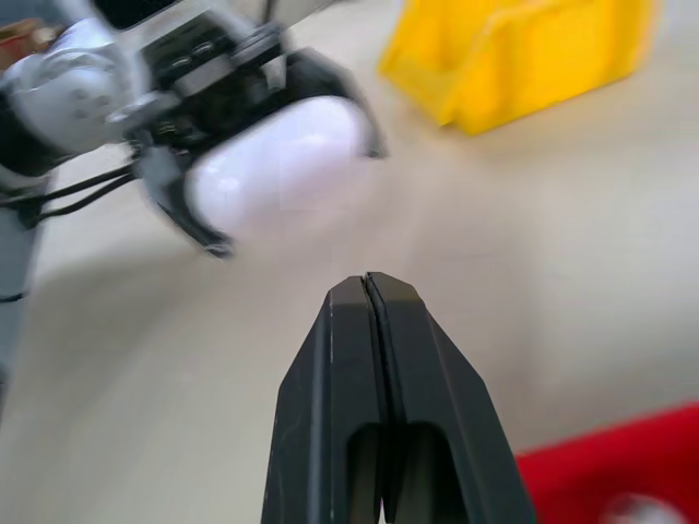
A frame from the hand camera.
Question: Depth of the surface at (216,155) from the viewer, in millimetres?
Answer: 133

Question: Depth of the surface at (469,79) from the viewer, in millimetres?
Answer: 274

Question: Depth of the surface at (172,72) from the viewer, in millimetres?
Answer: 164

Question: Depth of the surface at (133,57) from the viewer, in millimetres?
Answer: 174

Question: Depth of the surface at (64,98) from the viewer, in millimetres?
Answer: 239

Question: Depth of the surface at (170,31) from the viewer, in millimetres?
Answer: 173

